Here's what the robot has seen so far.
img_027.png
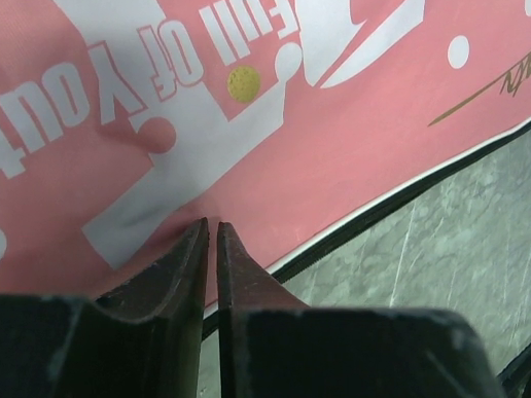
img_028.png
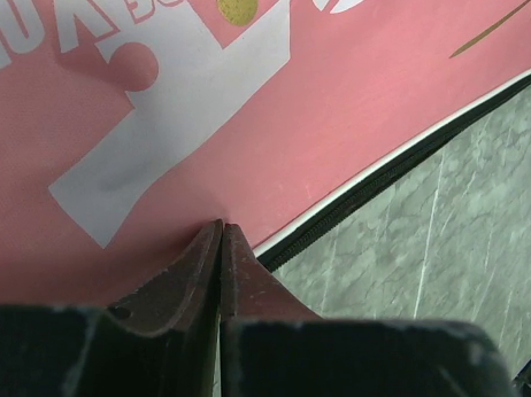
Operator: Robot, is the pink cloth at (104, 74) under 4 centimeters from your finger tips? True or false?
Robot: false
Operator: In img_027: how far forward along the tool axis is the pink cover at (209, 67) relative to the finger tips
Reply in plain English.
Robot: It's 2.7 centimeters.
